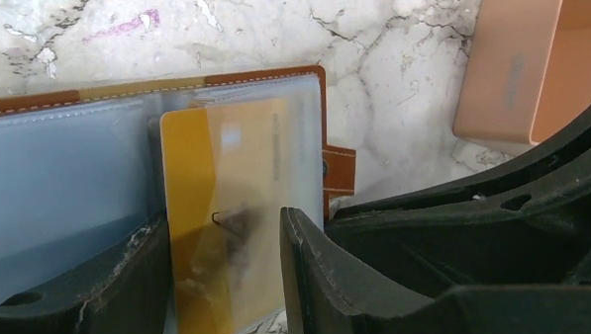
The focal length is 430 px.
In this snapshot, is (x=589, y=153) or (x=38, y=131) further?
(x=589, y=153)

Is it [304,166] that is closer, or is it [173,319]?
[173,319]

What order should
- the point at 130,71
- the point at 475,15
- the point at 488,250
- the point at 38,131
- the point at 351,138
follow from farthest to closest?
the point at 475,15
the point at 351,138
the point at 488,250
the point at 130,71
the point at 38,131

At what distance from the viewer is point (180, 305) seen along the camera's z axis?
137 millimetres

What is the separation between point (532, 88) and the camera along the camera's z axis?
23.8cm

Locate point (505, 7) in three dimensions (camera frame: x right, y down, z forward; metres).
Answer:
(0.118, -0.091, 0.254)

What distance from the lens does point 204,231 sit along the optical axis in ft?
0.46

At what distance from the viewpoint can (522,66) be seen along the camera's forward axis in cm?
24.3

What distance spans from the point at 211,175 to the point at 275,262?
0.05 meters

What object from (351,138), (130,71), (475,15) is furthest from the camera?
(475,15)

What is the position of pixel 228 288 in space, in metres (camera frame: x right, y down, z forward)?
(-0.024, 0.043, 0.151)

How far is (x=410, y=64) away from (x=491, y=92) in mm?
57

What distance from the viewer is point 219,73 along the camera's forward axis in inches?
6.11

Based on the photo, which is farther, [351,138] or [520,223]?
[351,138]

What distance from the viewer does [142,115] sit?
0.13 meters

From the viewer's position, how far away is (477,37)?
0.26 metres

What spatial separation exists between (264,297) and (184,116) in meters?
0.08

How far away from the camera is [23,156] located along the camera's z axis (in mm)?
104

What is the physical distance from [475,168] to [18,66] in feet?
0.88

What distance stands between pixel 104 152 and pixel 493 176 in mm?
145

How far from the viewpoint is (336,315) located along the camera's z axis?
0.07m

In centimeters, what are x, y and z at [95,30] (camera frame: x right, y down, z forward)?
(-6.1, -4.2, 12.4)

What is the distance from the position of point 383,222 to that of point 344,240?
20 mm
